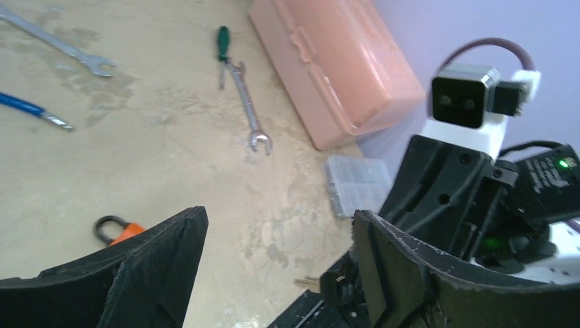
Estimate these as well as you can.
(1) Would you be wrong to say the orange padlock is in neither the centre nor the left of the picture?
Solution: yes
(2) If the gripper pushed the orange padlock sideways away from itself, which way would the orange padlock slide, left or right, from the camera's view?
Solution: left
